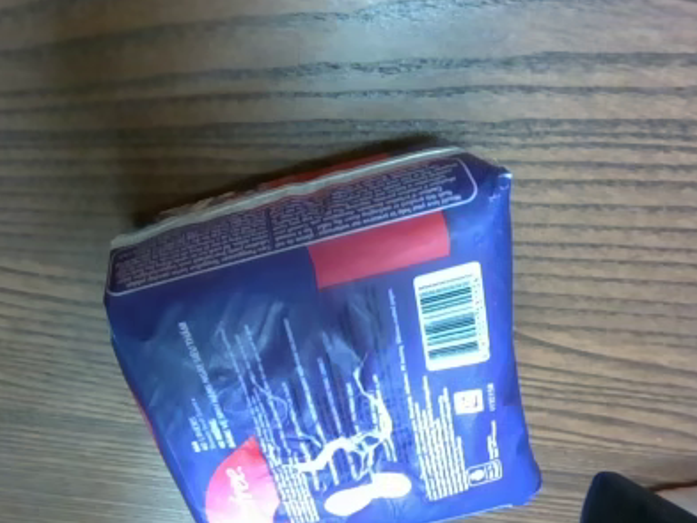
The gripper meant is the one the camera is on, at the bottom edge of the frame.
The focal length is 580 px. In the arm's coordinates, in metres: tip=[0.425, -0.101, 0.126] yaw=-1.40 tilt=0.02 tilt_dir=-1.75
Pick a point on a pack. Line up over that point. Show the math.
Pack: pixel (307, 296)
Going straight down, the gripper lands at: (259, 304)
Error right in the image: about 0.013 m
Error up in the image: about 0.003 m
Image right, in the arm's axes = (cos(yaw), sin(yaw)) = (cos(-1.40), sin(-1.40)) = (0.170, -0.985)
Image up, in the arm's axes = (-sin(yaw), cos(yaw)) = (0.985, 0.170)
Move = error right * image right + error up * image up = 0.013 * (0.170, -0.985) + 0.003 * (0.985, 0.170) = (0.005, -0.012) m
Target = tip + move = (0.425, -0.101) + (0.005, -0.012) = (0.430, -0.113) m
Length of the move = sqrt(0.005^2 + (-0.012)^2) = 0.013 m
Lined up to begin with (within 0.02 m)? 0.013 < 0.02, so yes
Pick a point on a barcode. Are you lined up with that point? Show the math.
Barcode: pixel (449, 289)
Going straight down, the gripper lands at: (259, 304)
Error right in the image: about 0.053 m
Error up in the image: about 0.005 m
Image right, in the arm's axes = (cos(yaw), sin(yaw)) = (cos(-1.40), sin(-1.40)) = (0.170, -0.985)
Image up, in the arm's axes = (-sin(yaw), cos(yaw)) = (0.985, 0.170)
Move = error right * image right + error up * image up = 0.053 * (0.170, -0.985) + 0.005 * (0.985, 0.170) = (0.014, -0.051) m
Target = tip + move = (0.425, -0.101) + (0.014, -0.051) = (0.439, -0.152) m
Length of the move = sqrt(0.014^2 + (-0.051)^2) = 0.053 m
Lined up (within 0.02 m)? 0.053 >= 0.02, so no
